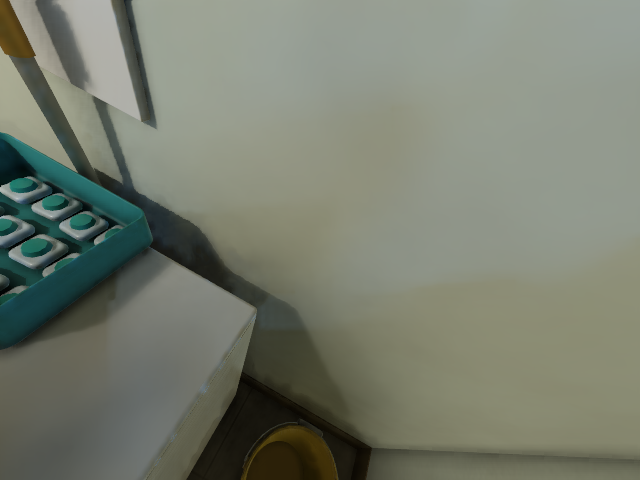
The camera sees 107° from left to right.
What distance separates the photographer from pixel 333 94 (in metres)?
0.182

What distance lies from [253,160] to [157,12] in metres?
0.132

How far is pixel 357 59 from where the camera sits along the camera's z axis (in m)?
0.162

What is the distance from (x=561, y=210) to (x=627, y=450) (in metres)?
0.411

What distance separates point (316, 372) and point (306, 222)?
0.478m

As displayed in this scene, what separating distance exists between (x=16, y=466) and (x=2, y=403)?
2.21 inches

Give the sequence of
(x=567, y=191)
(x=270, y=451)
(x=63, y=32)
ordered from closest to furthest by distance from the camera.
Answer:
(x=567, y=191)
(x=63, y=32)
(x=270, y=451)

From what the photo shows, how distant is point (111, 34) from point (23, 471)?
1.225ft

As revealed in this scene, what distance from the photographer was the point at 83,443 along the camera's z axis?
0.213 meters

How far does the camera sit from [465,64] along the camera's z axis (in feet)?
0.470

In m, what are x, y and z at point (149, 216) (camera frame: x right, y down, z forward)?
(-0.299, -0.041, 0.417)

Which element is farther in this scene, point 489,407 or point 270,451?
point 270,451

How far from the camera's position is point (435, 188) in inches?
7.75

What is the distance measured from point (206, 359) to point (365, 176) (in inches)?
10.67

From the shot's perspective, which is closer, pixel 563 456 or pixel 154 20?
pixel 154 20

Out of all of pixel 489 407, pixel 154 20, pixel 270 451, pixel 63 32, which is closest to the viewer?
pixel 154 20

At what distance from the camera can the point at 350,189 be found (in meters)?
0.228

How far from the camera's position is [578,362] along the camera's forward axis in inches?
10.05

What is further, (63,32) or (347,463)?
(347,463)

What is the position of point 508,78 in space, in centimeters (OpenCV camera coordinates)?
(11.1, -9.5, 14.0)

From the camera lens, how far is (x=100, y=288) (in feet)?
0.959

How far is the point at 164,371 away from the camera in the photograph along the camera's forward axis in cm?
26.1

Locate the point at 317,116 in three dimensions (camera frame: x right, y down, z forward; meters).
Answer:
(-0.002, -0.102, 0.197)
